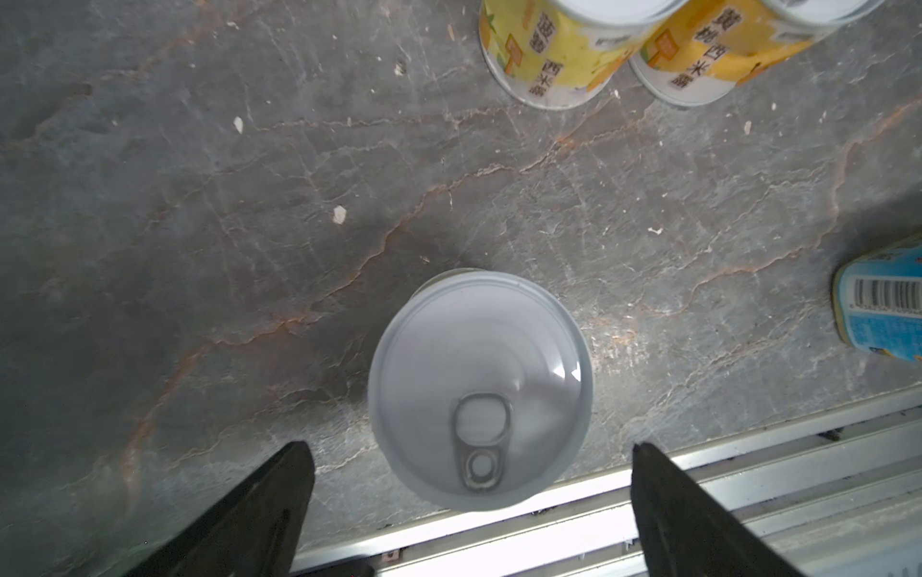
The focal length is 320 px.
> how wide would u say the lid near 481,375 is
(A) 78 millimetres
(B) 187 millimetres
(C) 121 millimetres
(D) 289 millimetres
A
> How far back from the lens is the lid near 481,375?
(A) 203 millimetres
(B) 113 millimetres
B
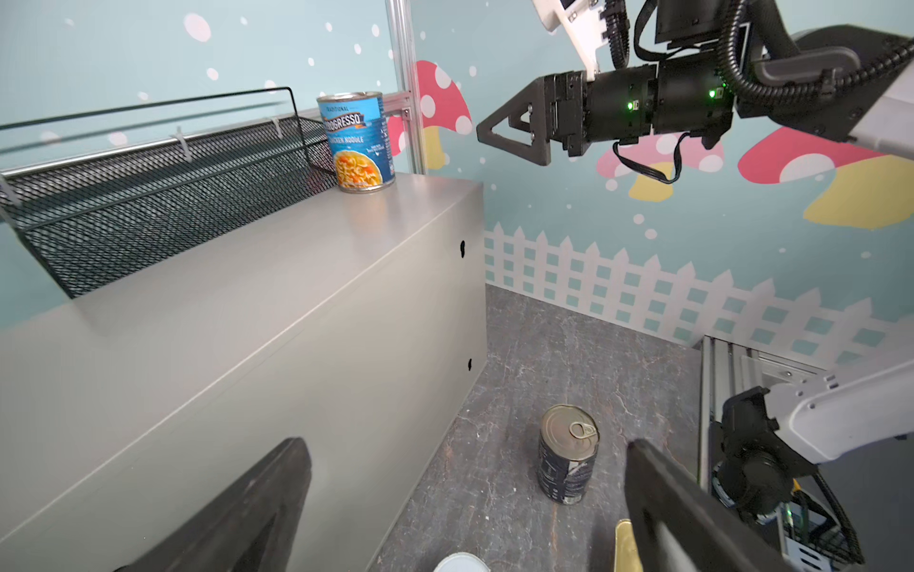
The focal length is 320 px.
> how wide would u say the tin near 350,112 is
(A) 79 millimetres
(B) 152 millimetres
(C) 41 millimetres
A
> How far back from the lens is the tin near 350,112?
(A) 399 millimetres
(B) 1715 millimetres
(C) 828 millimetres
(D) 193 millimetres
A
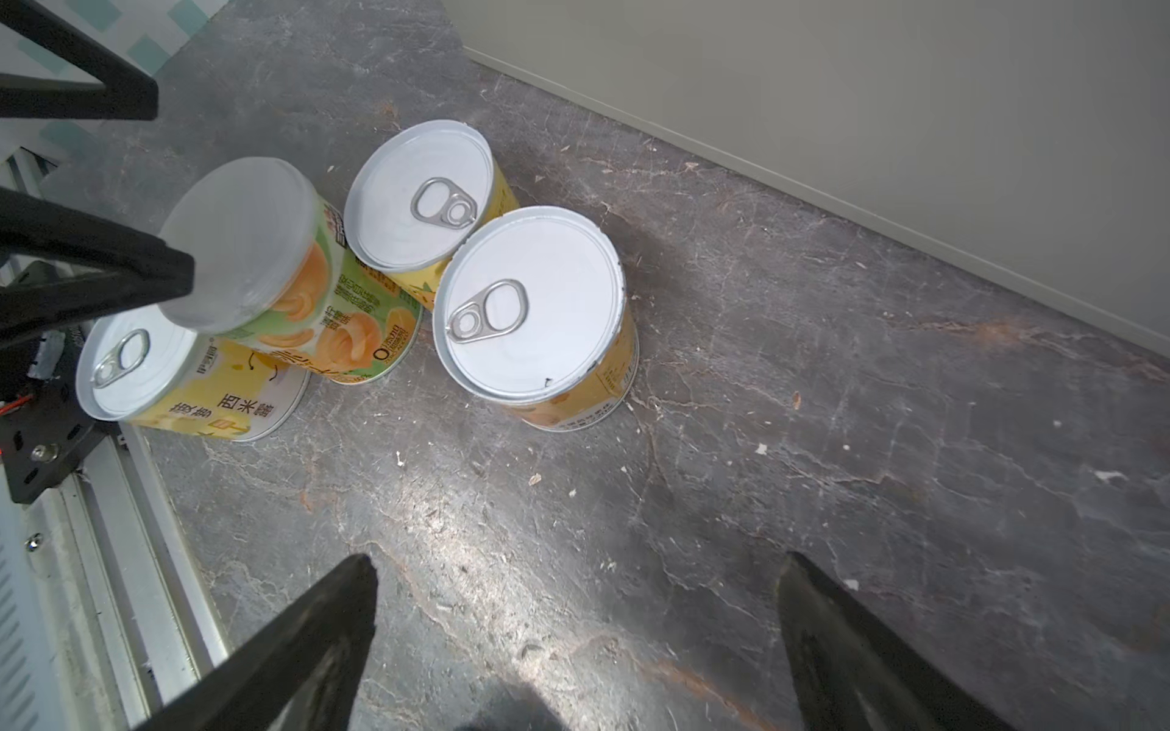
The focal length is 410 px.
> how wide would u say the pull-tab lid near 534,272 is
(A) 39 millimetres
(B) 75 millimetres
B
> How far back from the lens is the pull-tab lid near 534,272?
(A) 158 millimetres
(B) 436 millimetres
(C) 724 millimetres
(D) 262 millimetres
A
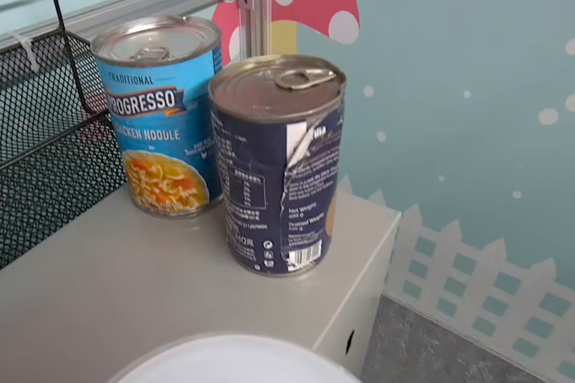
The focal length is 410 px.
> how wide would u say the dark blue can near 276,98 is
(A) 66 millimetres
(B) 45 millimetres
A
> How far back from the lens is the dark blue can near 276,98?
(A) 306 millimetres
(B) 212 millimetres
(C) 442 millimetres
B
